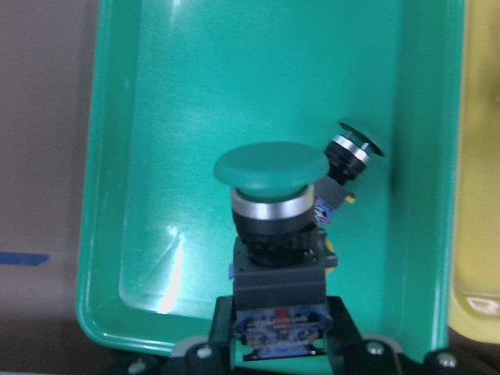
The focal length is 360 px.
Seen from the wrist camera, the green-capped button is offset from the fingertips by 5 mm left.
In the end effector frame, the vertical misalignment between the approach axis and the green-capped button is 67 mm up.
